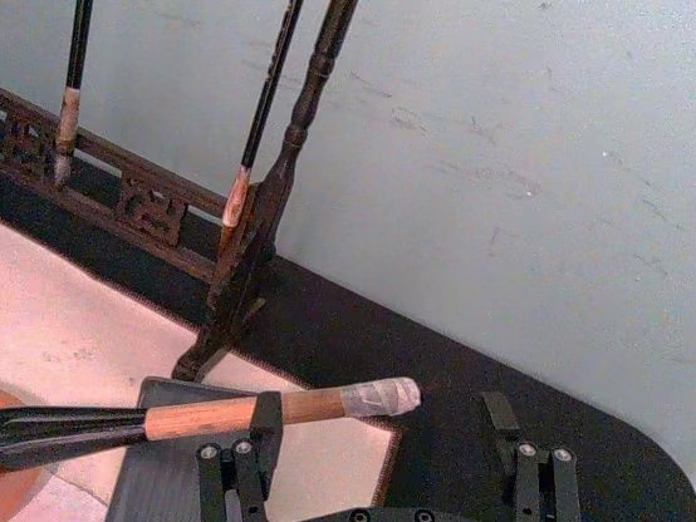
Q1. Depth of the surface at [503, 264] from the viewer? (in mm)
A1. About 435 mm

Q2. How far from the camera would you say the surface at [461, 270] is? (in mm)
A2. About 449 mm

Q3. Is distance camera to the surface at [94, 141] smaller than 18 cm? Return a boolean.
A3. False

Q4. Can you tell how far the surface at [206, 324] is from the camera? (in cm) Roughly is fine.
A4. About 30 cm

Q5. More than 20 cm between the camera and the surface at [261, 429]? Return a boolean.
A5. False

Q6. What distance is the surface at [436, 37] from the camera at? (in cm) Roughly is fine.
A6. About 38 cm

